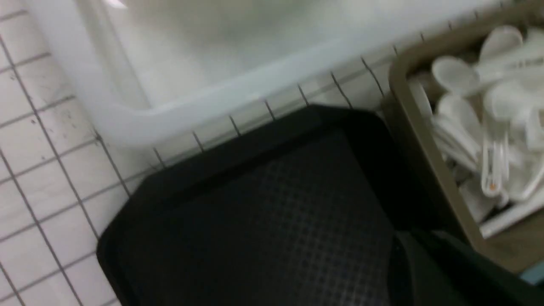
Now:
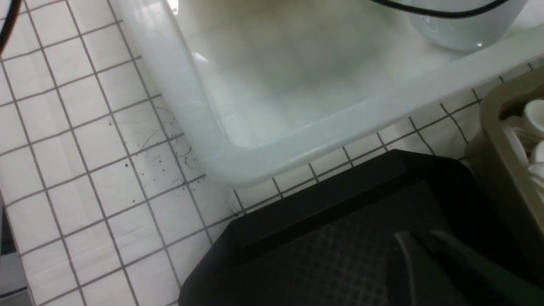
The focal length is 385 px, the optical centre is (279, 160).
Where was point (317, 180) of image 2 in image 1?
[238, 133]
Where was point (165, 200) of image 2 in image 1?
[77, 156]
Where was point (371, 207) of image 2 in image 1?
[290, 159]
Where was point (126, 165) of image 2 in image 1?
[33, 121]
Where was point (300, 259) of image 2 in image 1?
[220, 211]
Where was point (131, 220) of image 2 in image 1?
[41, 177]
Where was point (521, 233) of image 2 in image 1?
[422, 182]
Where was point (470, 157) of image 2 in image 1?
[385, 108]
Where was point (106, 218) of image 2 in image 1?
[14, 176]
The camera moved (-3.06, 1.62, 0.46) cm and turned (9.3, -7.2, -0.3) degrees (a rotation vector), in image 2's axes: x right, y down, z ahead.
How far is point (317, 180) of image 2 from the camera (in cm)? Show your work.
In image 1: (238, 133)
Lens distortion: small
Without the rotation = (238, 133) rotated by (-9.3, 7.2, 0.3) degrees = (287, 196)
Shift in x = 287 - 317 = -30 px
Pixels from centre = 287 - 279 = 8 px
Depth = (focal length * move right - pixels from centre * move ahead) / shift = (385 * (-3.06) - 8 * 0.46) / (-30) = (-1178.1 - 3.68) / (-30) = -1181.78 / (-30) = 39.4 cm
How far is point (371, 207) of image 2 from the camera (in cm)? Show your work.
In image 1: (290, 159)
Lens distortion: small
Without the rotation = (290, 159) rotated by (-9.3, 7.2, 0.3) degrees = (339, 223)
Shift in x = 339 - 371 = -32 px
Pixels from centre = 339 - 279 = 60 px
Depth = (focal length * move right - pixels from centre * move ahead) / shift = (385 * (-3.06) - 60 * 0.46) / (-32) = (-1178.1 - 27.6) / (-32) = -1205.7 / (-32) = 37.7 cm
